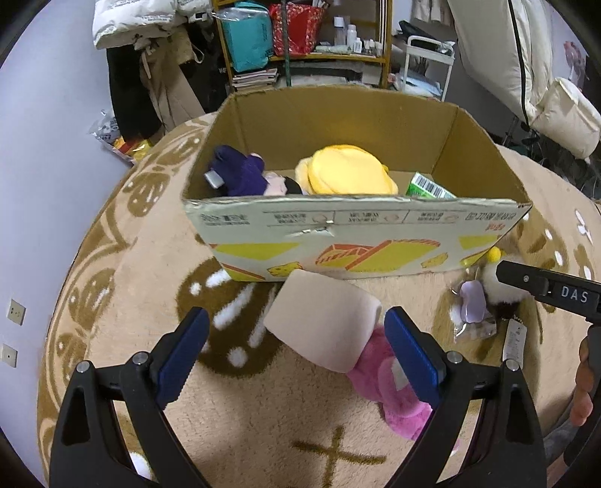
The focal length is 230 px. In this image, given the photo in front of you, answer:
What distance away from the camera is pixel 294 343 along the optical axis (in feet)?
0.427

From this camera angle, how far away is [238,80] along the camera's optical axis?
0.789 meters

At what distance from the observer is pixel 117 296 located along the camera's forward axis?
208 mm

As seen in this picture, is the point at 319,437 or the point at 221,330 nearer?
the point at 319,437

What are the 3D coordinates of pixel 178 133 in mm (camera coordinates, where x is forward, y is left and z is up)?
(426, 264, 249)

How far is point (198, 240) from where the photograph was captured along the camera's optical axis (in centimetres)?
23.3

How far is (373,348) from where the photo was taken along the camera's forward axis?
129 mm

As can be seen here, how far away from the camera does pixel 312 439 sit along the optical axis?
13.4cm

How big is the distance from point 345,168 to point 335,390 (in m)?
0.192

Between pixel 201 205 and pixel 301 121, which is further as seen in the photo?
pixel 301 121

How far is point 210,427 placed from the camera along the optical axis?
0.139 meters

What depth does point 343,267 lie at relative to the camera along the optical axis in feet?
0.580

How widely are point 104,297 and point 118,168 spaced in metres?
1.049

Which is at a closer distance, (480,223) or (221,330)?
(480,223)

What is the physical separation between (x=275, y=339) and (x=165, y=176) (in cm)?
30.6

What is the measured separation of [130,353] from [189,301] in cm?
9.2

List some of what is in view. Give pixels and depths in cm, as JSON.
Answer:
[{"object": "pink swiss-roll cushion", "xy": [323, 319], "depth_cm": 12.8}, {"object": "pink plush toy", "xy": [394, 394], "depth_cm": 10.1}]

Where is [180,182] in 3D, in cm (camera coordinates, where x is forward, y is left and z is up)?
(30.1, 17.1, 9.2)
